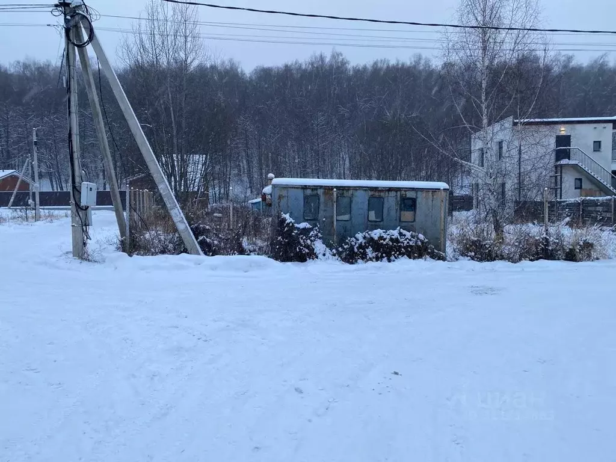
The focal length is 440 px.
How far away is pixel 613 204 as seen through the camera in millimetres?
20234

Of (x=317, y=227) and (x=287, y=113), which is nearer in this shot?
(x=317, y=227)

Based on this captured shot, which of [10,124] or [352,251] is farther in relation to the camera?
[10,124]

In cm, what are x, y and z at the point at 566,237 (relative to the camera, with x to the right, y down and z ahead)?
(699, 17, 1203)

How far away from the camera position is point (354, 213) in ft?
42.2

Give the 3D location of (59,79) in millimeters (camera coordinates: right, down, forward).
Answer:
(-6297, -3839, 11281)

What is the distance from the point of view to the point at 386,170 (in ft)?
132

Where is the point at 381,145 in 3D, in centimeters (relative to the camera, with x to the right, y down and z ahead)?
(700, -816, 4259)

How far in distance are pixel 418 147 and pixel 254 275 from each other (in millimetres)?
33519

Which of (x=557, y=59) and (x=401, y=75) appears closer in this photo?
(x=557, y=59)

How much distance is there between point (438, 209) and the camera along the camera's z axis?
12.8 metres

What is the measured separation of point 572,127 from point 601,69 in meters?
31.8

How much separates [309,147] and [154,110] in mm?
25788

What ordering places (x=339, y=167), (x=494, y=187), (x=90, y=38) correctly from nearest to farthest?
(x=90, y=38)
(x=494, y=187)
(x=339, y=167)

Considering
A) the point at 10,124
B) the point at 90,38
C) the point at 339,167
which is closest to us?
the point at 90,38

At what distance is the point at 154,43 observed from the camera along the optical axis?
26547mm

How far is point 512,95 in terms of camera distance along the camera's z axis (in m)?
17.8

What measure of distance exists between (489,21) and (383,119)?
29.6m

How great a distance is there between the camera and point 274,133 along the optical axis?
53938 mm

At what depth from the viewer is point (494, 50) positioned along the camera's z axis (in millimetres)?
17469

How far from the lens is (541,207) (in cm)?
1981

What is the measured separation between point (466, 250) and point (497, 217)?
14.2ft

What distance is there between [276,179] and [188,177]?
1589 centimetres
